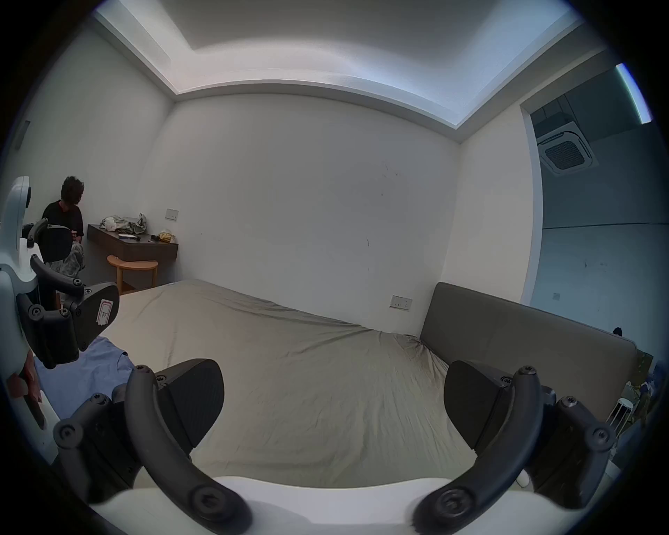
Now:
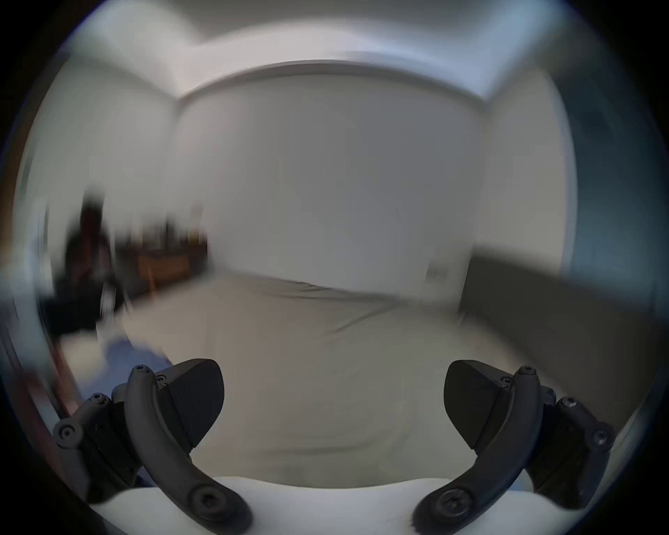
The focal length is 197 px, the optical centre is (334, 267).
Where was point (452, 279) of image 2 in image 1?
[414, 311]
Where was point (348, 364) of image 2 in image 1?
[312, 384]
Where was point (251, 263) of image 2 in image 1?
[219, 276]
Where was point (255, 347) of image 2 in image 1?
[219, 360]
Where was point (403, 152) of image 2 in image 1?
[381, 187]
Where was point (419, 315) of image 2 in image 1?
[380, 343]
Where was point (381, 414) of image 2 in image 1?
[345, 432]
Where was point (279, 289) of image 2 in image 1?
[244, 305]
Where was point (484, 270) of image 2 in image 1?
[448, 301]
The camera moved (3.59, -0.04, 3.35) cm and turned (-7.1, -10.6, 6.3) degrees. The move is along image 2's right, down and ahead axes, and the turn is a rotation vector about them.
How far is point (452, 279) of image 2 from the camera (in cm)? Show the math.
In image 1: (414, 311)
Lens distortion: too large to triangulate
Estimated depth ≈ 136.3 cm
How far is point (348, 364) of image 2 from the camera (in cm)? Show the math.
In image 1: (312, 384)
Lens distortion: too large to triangulate
Estimated depth ≈ 66.3 cm
